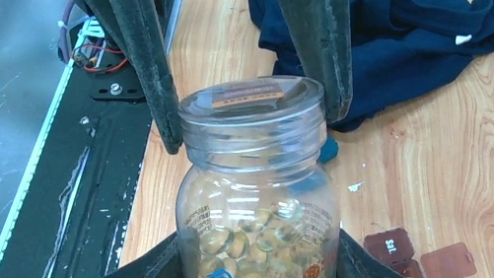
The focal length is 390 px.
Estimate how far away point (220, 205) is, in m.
0.10
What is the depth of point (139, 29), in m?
0.09
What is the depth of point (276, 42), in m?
0.41
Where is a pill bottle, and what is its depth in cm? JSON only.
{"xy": [258, 212], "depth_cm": 9.7}
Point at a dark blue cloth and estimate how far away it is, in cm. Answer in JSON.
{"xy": [407, 13], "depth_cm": 39.2}
